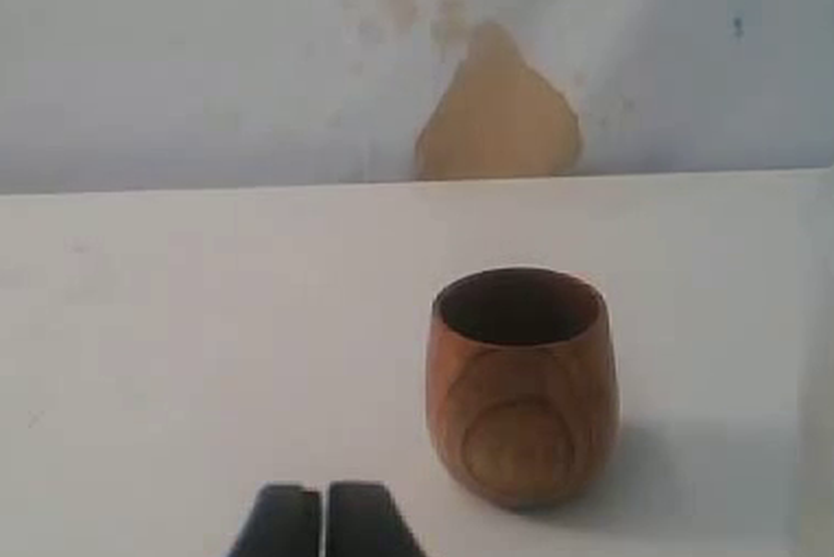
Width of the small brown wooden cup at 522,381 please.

7.1 centimeters

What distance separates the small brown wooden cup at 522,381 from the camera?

38.8 centimeters

